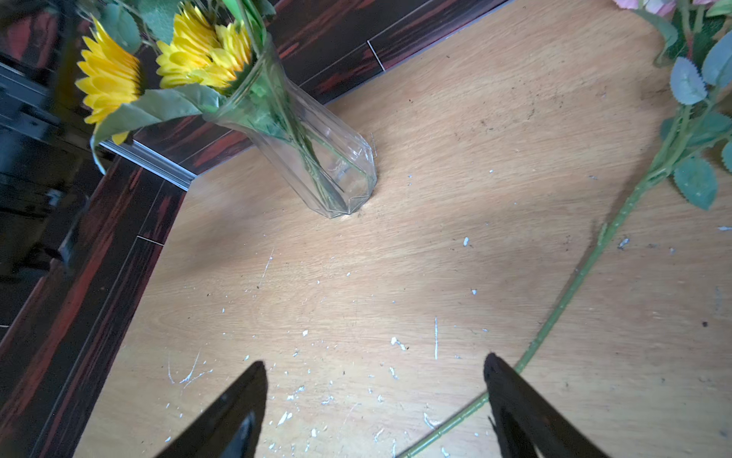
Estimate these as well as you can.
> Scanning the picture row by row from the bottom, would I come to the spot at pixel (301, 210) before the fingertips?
No.
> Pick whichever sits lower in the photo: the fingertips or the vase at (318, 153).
The fingertips are lower in the photo.
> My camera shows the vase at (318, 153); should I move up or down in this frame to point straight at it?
In the camera picture, the vertical way to aim at the vase is up.
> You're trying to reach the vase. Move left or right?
For alignment with the vase, the direction of travel is left.
